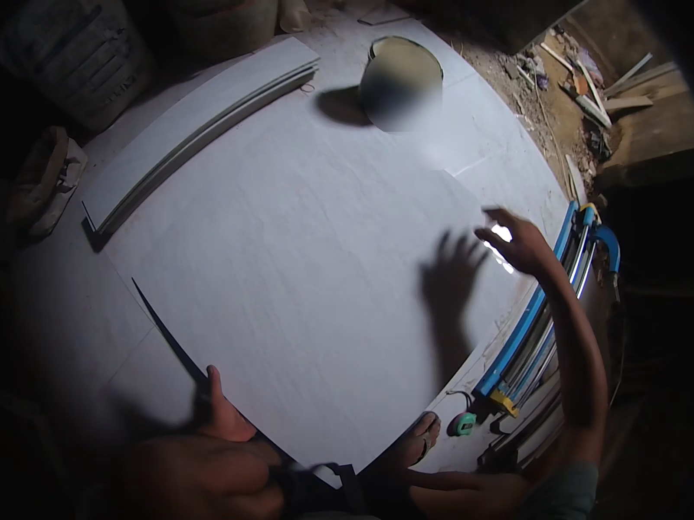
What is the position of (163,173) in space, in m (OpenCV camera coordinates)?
(-0.410, -0.206, 0.480)

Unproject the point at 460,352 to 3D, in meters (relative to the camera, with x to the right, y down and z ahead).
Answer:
(0.203, 0.158, 0.419)

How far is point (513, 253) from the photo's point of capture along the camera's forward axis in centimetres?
31.3

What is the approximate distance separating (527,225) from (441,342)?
23.9 cm

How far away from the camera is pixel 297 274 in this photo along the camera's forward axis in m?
0.442

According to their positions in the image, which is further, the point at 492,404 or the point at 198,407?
the point at 492,404

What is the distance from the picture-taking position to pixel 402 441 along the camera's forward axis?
1.657 ft

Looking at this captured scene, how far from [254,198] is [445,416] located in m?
0.695

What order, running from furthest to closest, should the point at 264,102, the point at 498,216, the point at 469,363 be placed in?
the point at 469,363, the point at 264,102, the point at 498,216

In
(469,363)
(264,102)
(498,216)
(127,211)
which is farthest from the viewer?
(469,363)

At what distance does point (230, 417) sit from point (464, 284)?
46.9cm

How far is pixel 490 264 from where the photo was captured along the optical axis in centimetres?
45.6

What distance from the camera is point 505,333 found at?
2.091 feet

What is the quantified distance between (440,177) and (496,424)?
28.81 inches

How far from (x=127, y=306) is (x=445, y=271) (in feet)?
2.178

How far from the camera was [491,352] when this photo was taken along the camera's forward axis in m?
0.623

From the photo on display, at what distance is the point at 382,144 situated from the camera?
52.0cm

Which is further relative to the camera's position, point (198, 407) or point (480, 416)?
point (480, 416)

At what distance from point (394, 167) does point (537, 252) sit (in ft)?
1.034

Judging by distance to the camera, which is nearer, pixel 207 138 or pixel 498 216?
pixel 498 216

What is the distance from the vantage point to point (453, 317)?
1.413ft

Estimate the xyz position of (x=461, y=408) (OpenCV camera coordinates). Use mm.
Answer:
(320, 393, 596)

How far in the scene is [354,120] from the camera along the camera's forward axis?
0.532 metres
